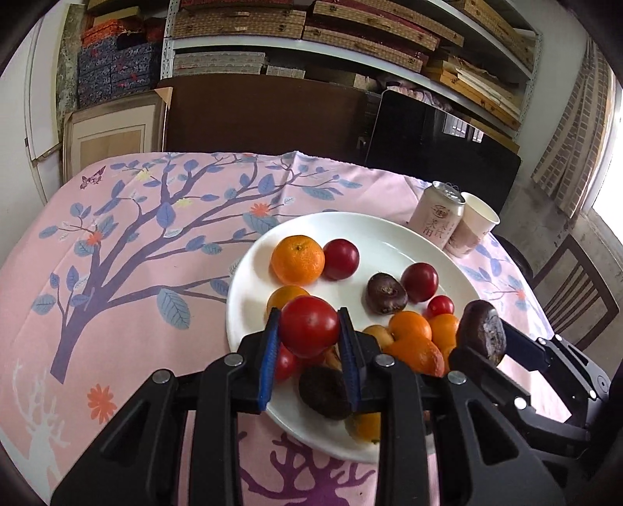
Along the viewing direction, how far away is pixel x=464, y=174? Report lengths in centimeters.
97 cm
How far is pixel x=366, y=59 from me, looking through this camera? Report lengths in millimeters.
726 mm
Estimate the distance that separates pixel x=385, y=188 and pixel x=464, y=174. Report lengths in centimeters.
89 cm
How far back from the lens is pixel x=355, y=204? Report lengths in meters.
0.36 m
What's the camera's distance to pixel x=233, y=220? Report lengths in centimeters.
29 cm
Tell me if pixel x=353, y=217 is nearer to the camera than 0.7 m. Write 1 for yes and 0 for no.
1
